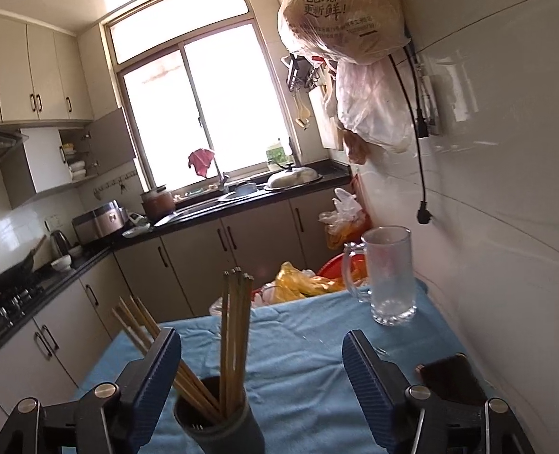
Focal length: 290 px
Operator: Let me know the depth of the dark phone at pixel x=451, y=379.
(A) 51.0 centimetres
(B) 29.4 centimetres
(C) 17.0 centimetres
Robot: B
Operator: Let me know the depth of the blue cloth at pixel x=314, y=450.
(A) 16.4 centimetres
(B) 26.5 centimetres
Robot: B
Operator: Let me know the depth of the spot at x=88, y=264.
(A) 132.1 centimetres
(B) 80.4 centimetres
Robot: A
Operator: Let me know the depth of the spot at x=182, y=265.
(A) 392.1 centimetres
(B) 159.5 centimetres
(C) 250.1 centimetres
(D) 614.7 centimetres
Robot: B
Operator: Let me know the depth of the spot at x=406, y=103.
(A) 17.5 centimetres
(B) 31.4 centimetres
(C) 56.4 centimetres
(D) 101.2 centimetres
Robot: C
